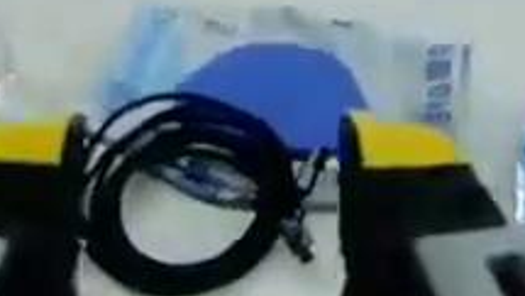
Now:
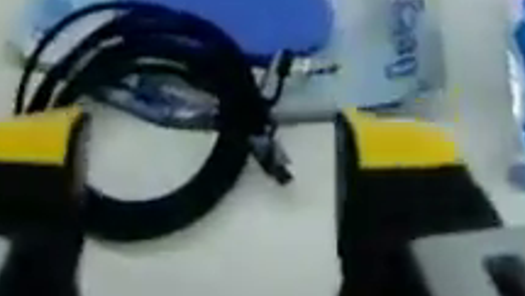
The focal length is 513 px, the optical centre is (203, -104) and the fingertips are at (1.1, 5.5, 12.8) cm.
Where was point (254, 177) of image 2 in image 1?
[282, 255]
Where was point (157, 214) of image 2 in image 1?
[191, 275]
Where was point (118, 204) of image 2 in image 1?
[156, 263]
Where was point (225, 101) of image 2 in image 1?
[264, 187]
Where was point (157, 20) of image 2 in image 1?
[210, 111]
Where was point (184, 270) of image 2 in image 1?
out of view
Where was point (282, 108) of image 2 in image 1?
[313, 198]
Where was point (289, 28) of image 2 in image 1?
[329, 129]
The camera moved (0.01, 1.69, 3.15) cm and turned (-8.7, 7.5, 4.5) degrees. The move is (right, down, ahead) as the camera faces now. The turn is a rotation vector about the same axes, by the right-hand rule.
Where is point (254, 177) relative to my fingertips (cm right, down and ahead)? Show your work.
Same point in image 1: (282, 255)
Lens distortion: too large to triangulate
Estimated depth ≈ 18.8 cm
Right of the camera ≈ 2.1 cm
Down from the camera ≈ 11.6 cm
Offset = (right, down, depth) - fingertips = (2.1, 11.6, 18.8) - (1.1, 5.5, 12.8) = (1.0, 6.1, 6.0) cm
Between the fingers? no
